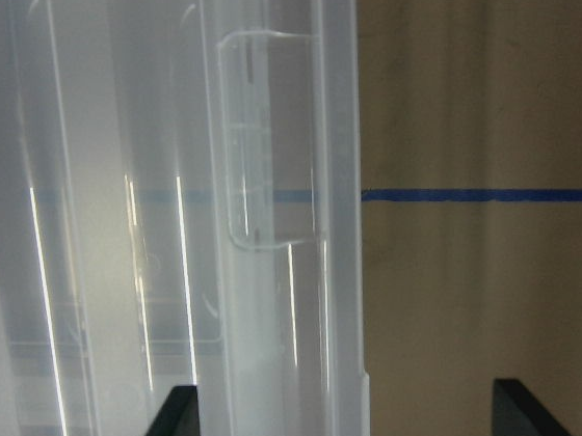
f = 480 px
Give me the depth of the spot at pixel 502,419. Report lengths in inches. 5.4
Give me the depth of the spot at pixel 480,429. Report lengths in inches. 16.1
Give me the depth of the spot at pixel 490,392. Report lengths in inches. 15.9
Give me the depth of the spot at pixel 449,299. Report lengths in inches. 15.4
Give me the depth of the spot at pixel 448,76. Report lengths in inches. 14.2
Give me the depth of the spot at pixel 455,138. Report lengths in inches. 14.5
